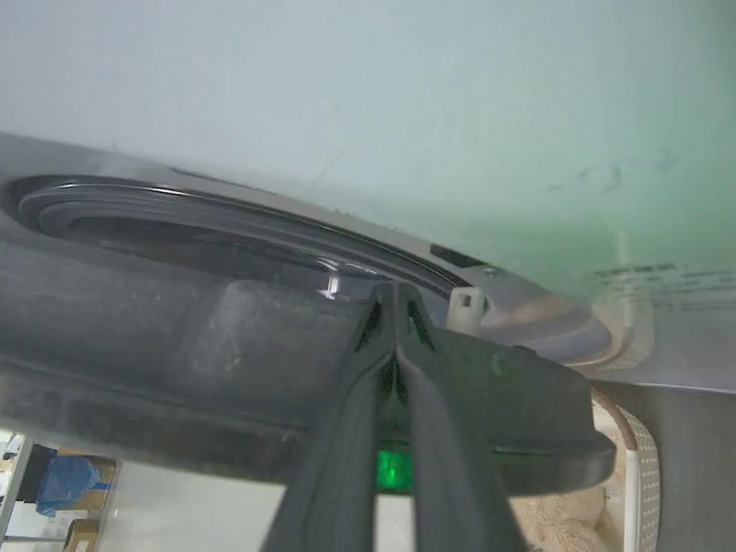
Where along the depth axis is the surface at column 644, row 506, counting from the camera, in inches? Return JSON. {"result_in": 15.7}
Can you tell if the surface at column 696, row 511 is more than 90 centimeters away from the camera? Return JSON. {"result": false}
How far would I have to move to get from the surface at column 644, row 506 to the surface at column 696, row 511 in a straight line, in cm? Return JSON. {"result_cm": 6.8}
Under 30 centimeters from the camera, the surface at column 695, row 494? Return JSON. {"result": false}
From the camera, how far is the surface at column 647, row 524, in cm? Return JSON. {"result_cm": 39.8}
